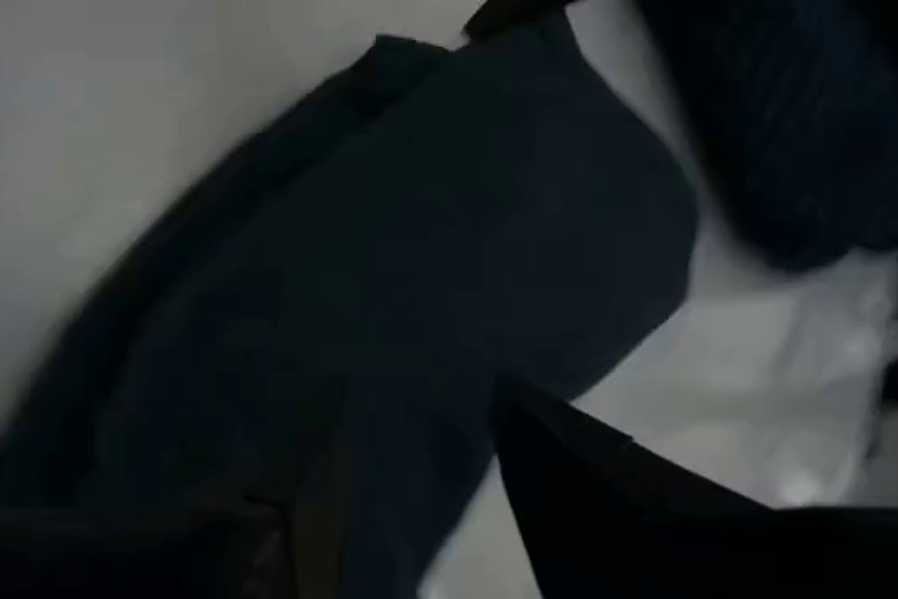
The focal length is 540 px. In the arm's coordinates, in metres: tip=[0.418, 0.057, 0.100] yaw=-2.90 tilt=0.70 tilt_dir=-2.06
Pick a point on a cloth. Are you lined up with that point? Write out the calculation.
Cloth: pixel (451, 248)
Spot straight below the gripper: (272, 395)
Gap right in the picture ≈ 0.062 m
Gap up in the picture ≈ 0.057 m
Picture right, in the arm's axes = (cos(yaw), sin(yaw)) = (cos(-2.90), sin(-2.90)) = (-0.971, -0.239)
Picture up, in the arm's axes = (-sin(yaw), cos(yaw)) = (0.239, -0.971)
Move = gap right × picture right + gap up × picture up = 0.062 × (-0.971, -0.239) + 0.057 × (0.239, -0.971) = (-0.047, -0.070) m
New position = tip + move = (0.418, 0.057) + (-0.047, -0.070) = (0.371, -0.013) m
Length of the move = √((-0.047)² + (-0.070)²) = 0.084 m
Lined up (within 0.02 m)? 0.084 ≥ 0.02, so no
